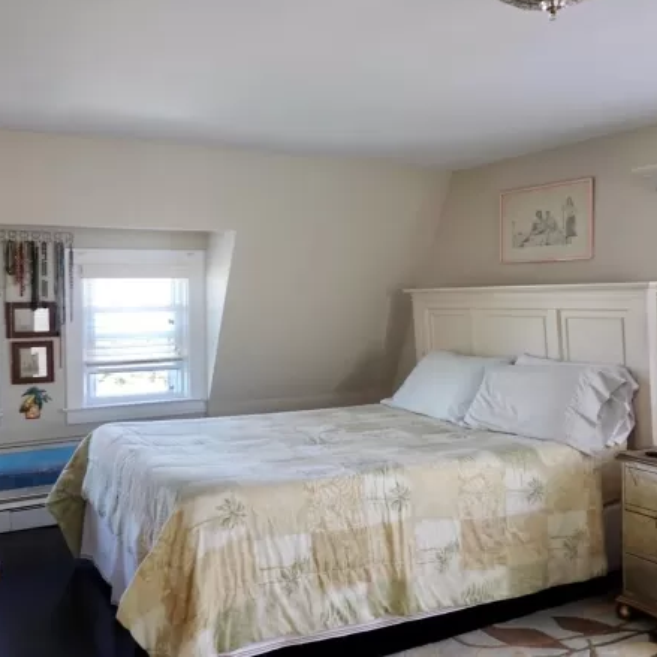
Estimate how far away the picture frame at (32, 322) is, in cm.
457.0
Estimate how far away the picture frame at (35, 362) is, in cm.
459.0
